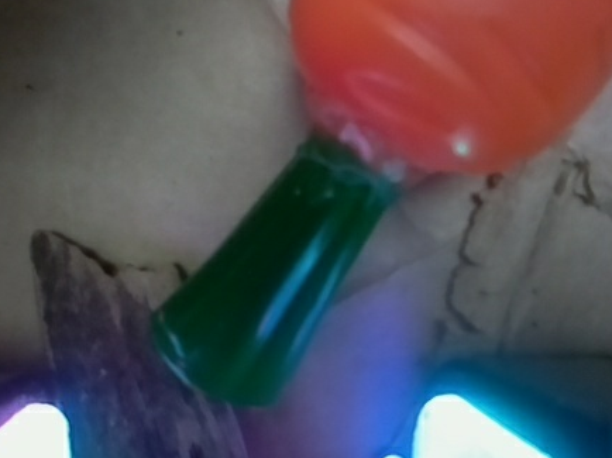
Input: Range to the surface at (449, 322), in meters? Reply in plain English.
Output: The camera is separated from the surface at (449, 322) by 0.071 m.
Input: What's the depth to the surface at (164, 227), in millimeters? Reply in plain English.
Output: The distance between the lens and the surface at (164, 227) is 67 mm.
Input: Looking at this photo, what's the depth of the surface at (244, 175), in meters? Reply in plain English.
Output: The range from the camera to the surface at (244, 175) is 0.066 m.
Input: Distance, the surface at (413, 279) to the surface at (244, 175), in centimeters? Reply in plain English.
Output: In the real scene, the surface at (413, 279) and the surface at (244, 175) are separated by 2.9 cm, point to point.
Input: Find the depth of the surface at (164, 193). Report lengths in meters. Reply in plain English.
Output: From the viewpoint of this photo, the surface at (164, 193) is 0.067 m away.
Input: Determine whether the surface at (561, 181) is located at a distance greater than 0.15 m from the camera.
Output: No
